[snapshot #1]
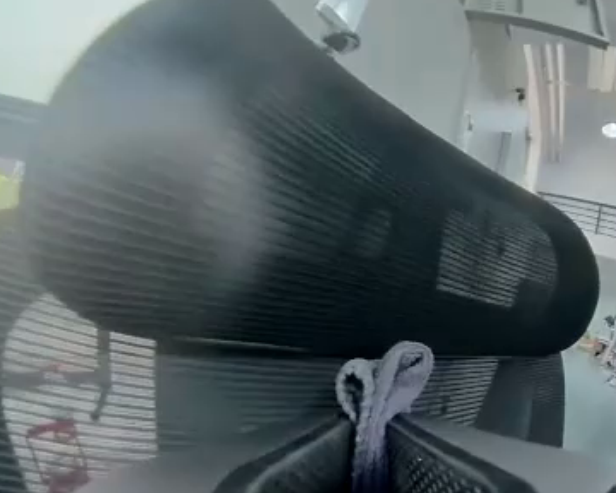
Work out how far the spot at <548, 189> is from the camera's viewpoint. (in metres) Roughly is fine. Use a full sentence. The spot at <548, 189> appears at a camera distance of 4.9 meters.
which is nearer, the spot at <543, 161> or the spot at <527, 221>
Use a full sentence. Measured from the camera, the closer of the spot at <543, 161> and the spot at <527, 221> is the spot at <527, 221>.
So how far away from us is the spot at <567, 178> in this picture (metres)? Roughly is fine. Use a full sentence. In camera coordinates, the spot at <567, 178> has a depth of 4.5 meters.
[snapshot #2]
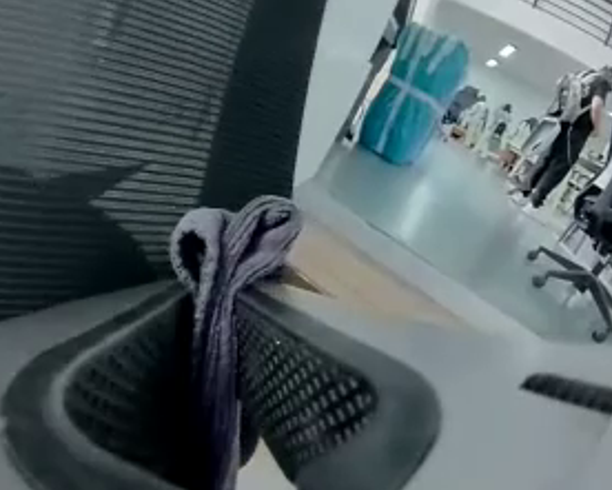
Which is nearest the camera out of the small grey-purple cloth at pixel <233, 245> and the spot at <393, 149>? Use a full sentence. Comparing the small grey-purple cloth at pixel <233, 245> and the spot at <393, 149>, the smaller distance from the camera belongs to the small grey-purple cloth at pixel <233, 245>.
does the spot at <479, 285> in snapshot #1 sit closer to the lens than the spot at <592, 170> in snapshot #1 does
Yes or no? Yes
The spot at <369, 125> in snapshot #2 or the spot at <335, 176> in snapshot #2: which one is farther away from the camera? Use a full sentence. Between the spot at <369, 125> in snapshot #2 and the spot at <335, 176> in snapshot #2, the more distant from the lens is the spot at <369, 125> in snapshot #2.
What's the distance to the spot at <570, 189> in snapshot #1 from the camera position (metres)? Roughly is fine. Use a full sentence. The spot at <570, 189> in snapshot #1 sits 4.5 meters from the camera.
